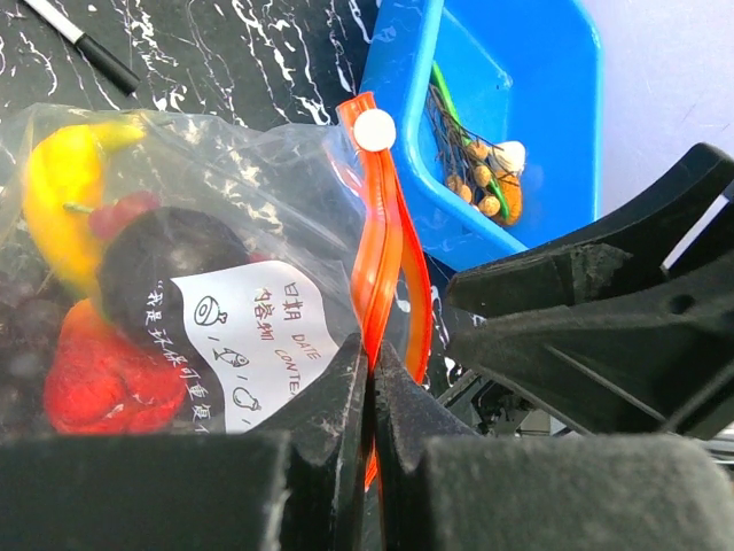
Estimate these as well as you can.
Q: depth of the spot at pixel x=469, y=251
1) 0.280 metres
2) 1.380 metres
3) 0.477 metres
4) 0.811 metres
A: 3)
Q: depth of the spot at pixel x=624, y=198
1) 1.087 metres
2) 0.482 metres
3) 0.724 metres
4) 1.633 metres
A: 3)
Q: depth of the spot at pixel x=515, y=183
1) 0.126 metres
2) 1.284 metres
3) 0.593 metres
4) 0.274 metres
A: 3)
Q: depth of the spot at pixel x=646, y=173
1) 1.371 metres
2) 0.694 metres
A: 2)
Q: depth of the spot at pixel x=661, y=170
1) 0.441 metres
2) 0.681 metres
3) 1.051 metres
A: 2)
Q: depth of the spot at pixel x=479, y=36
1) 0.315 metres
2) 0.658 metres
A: 2)
